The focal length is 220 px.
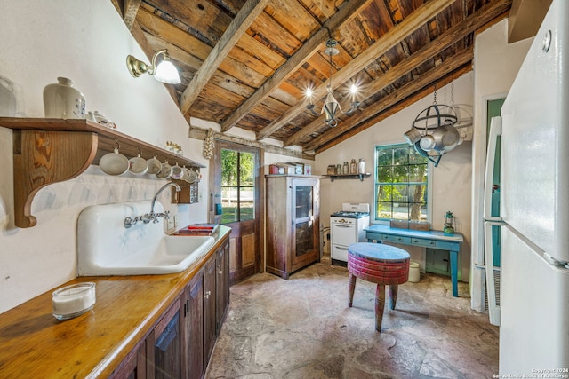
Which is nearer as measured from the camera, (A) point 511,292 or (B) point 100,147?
(A) point 511,292

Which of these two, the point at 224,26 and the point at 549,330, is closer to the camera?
the point at 549,330

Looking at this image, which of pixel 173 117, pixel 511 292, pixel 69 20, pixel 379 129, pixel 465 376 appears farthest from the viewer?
pixel 379 129

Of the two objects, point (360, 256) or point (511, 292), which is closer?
point (511, 292)

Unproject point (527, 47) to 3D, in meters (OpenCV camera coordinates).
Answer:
(2.55, -1.49, 2.32)

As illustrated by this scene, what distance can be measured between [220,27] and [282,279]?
312 cm

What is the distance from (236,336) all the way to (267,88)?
2.52m

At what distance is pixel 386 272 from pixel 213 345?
5.38 feet

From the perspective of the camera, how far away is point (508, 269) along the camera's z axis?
0.83 meters

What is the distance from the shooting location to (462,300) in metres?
2.71

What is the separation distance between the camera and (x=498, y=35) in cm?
240

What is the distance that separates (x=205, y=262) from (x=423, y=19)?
2.74 meters

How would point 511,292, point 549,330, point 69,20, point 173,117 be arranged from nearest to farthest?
point 549,330 → point 511,292 → point 69,20 → point 173,117

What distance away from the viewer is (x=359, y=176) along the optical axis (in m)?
4.20

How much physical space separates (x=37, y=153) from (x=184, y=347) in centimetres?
106

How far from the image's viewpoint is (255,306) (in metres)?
2.56

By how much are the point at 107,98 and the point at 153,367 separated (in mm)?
1351

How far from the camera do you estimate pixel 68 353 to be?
581mm

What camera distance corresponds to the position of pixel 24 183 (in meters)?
0.78

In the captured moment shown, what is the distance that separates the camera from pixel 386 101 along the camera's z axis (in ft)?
11.1

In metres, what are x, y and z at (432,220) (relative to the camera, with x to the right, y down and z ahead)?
(2.36, 0.50, 3.54)

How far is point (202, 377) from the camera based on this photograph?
146 cm

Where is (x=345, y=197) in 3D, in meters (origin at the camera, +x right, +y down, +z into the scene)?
(1.22, 0.16, 4.45)
